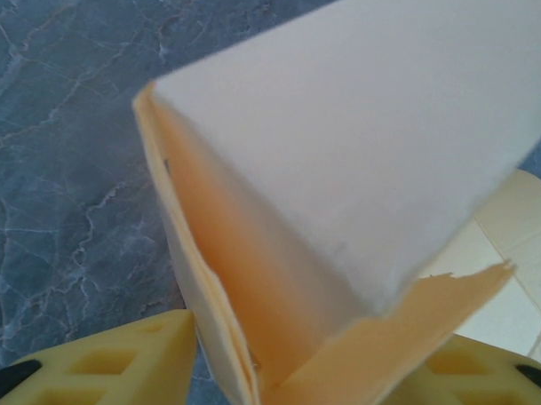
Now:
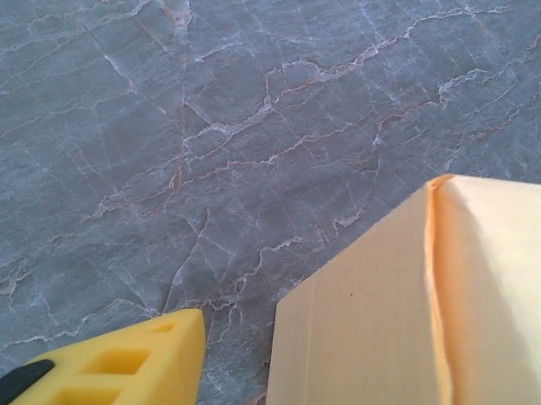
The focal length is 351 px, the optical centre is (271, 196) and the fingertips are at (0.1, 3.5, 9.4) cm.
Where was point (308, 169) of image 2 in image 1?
[100, 109]
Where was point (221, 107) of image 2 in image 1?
out of view
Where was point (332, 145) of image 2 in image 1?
[116, 73]
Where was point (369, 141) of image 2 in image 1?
[154, 55]
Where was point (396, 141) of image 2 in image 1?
[184, 44]
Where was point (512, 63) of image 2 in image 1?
out of view
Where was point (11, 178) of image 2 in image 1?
out of view
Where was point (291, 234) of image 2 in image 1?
[112, 182]
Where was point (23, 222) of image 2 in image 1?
out of view
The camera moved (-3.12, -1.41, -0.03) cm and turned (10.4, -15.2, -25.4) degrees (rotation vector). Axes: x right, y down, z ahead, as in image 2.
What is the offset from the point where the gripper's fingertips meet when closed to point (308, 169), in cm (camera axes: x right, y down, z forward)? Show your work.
Match in image 1: (100, 109)
Lens distortion: small
Corrected for the turn = (100, 109) rotated by (-10.4, 15.2, 25.4) degrees = (240, 138)
Disparity in x = 240 - 308 = -68 px
Pixels from centre = 240 - 271 = -31 px
Depth = (focal length × move right - pixels from centre × move ahead) / disparity = (351 × (-3.12) - (-31) × (-0.03)) / (-68) = (-1095.12 - 0.93) / (-68) = -1096.05 / (-68) = 16.1 cm
Right of the camera = (x - centre x) × depth / focal length = (308 - 271) × 16.1 / 351 = 1.7 cm
Down from the camera = (y - centre y) × depth / focal length = (169 - 196) × 16.1 / 351 = -1.2 cm
From the fingertips = (right, down, depth) - fingertips = (1.7, -1.2, 16.1) - (0.1, 3.5, 9.4) = (1.6, -4.7, 6.7) cm
If I closed now, would that point be between the fingertips? no
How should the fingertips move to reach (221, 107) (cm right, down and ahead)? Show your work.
Match in image 1: out of view, so can't triangulate
Depth by eye ≈ 15.8 cm
Right of the camera = (x - centre x) × depth / focal length = (221 - 271) × 15.8 / 351 = -2.3 cm
Down from the camera = (y - centre y) × depth / focal length = (107 - 196) × 15.8 / 351 = -4.0 cm
From the fingertips = (right, down, depth) - fingertips = (-2.3, -4.0, 15.8) - (0.1, 3.5, 9.4) = (-2.4, -7.5, 6.4) cm
If I closed now, would that point be between the fingertips? no
